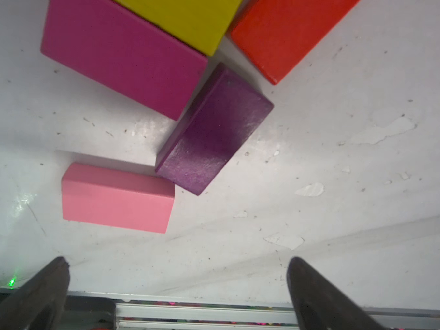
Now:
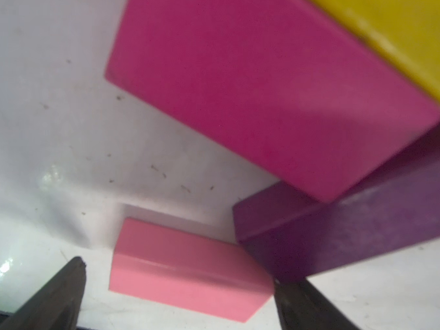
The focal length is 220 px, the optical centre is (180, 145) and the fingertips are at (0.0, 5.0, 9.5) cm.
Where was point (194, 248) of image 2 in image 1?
[122, 177]
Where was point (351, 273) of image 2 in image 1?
[235, 190]
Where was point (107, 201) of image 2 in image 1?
[57, 150]
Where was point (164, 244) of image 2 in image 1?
[99, 175]
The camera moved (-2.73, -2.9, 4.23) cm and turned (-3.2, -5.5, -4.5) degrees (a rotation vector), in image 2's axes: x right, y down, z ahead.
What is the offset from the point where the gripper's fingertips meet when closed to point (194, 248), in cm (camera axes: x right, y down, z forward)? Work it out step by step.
Same point in image 1: (122, 177)
Lens distortion: small
With the camera's turn undone = (122, 177) rotated by (3.2, 5.5, 4.5) degrees = (143, 160)
Shift in y = 160 - 248 = -88 px
Pixels from centre = 160 - 145 = 15 px
Depth = (focal length × move down - pixels from centre × move ahead) / shift = (220 × (-2.9) - 15 × 4.23) / (-88) = (-638 - 63.45) / (-88) = -701.45 / (-88) = 8.0 cm
Right of the camera ≈ 0.5 cm
Down from the camera ≈ 3.5 cm
Offset = (right, down, depth) - fingertips = (0.5, 3.5, 8.0) - (0.0, 5.0, 9.5) = (0.5, -1.5, -1.5) cm
Would the fingertips close on that exact spot? no
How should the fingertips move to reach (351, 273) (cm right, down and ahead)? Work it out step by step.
Same point in image 1: (235, 190)
Lens distortion: small
With the camera's turn undone = (235, 190) rotated by (3.2, 5.5, 4.5) degrees = (254, 183)
Shift in x = 254 - 351 = -97 px
Pixels from centre = 254 - 180 = 74 px
Depth = (focal length × move right - pixels from centre × move ahead) / shift = (220 × (-2.73) - 74 × 4.23) / (-97) = (-600.6 - 313.02) / (-97) = -913.62 / (-97) = 9.4 cm
Right of the camera ≈ 7.4 cm
Down from the camera ≈ 5.2 cm
Offset = (right, down, depth) - fingertips = (7.4, 5.2, 9.4) - (0.0, 5.0, 9.5) = (7.4, 0.2, -0.1) cm
Would the fingertips close on that exact spot? no
